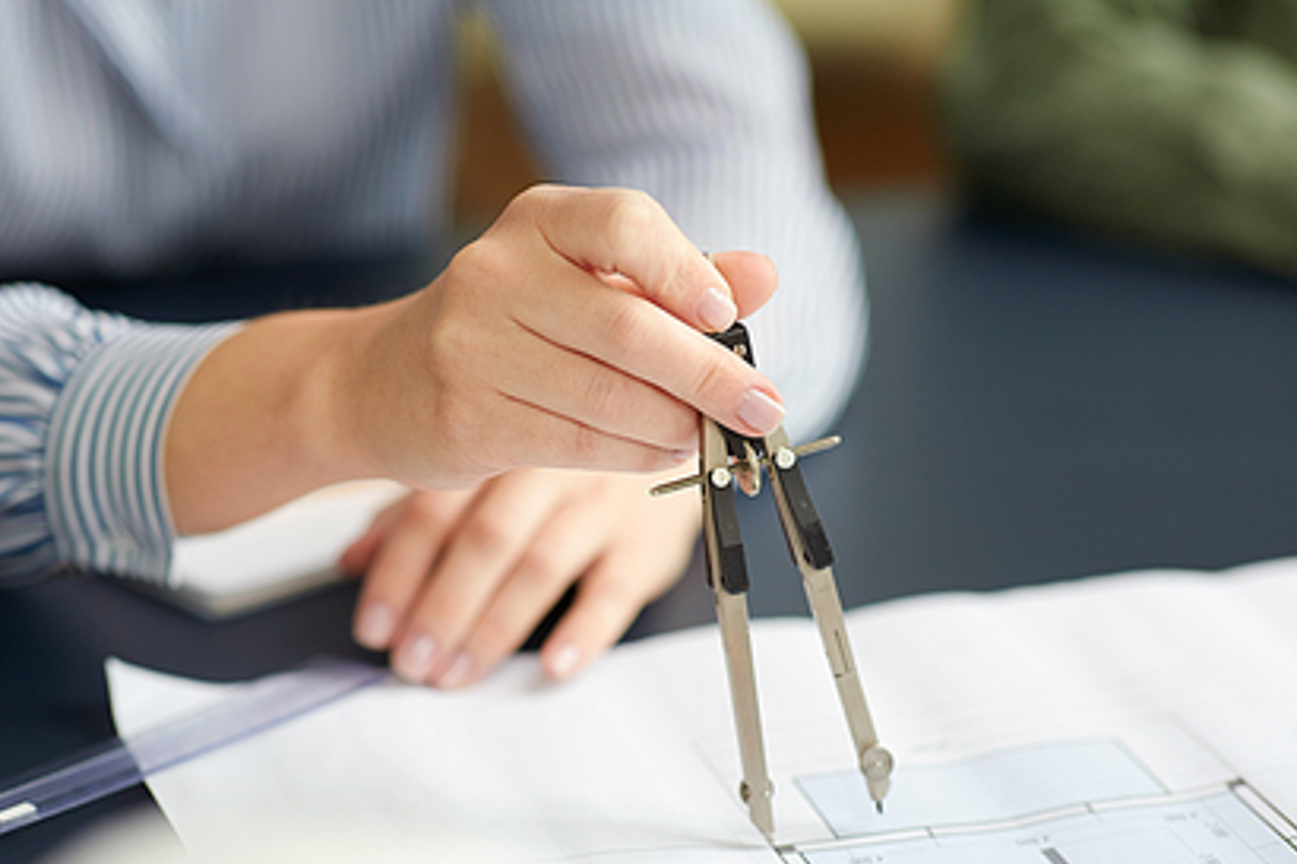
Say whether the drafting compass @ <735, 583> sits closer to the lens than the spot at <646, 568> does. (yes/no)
Yes
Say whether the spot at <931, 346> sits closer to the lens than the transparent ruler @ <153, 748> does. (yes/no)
No
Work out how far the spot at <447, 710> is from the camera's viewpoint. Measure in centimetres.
62.0 cm from the camera.
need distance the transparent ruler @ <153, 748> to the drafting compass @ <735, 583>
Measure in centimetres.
Just about 17.3 cm.
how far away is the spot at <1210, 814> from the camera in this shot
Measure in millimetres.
Depth: 568 mm.
